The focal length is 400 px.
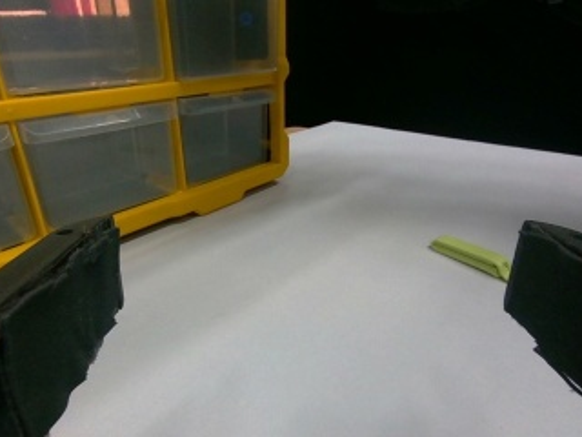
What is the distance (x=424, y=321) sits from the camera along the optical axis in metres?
0.23

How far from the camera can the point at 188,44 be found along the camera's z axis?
1.057 feet

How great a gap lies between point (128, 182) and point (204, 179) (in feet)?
0.26

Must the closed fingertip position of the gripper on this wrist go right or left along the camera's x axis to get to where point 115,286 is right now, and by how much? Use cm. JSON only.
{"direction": "left", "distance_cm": 4.6}

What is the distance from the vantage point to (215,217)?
366 millimetres

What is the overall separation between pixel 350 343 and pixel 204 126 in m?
0.24

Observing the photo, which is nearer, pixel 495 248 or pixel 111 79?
pixel 111 79

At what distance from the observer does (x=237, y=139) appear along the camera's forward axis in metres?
0.40

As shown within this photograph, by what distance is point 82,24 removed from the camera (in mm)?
259

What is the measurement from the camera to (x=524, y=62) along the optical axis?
1.917 ft

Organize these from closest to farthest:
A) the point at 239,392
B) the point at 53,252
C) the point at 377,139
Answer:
the point at 53,252
the point at 239,392
the point at 377,139

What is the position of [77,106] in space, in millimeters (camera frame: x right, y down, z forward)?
(-146, -76, 263)

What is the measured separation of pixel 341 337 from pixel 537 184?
34.2 centimetres

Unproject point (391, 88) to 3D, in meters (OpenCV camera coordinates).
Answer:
(0.181, -0.235, 0.719)

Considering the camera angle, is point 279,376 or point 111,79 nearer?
point 279,376

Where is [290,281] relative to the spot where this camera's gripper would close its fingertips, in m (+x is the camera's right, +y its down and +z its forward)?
(-0.006, 0.035, 0.157)

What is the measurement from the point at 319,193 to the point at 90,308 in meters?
0.35

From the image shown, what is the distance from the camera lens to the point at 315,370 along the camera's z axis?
20.0cm

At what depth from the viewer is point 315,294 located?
258 mm

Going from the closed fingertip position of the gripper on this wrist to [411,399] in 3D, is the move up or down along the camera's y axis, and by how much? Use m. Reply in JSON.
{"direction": "down", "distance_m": 0.076}

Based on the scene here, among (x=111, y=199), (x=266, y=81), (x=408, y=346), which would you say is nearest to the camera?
(x=408, y=346)

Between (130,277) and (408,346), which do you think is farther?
(130,277)

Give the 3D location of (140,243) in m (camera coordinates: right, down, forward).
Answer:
(-0.124, 0.020, 0.321)

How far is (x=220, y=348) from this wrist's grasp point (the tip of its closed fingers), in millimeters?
125

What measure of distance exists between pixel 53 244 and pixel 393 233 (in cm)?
29.3

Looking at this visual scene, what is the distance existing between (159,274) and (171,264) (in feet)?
0.04

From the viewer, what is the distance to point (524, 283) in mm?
89
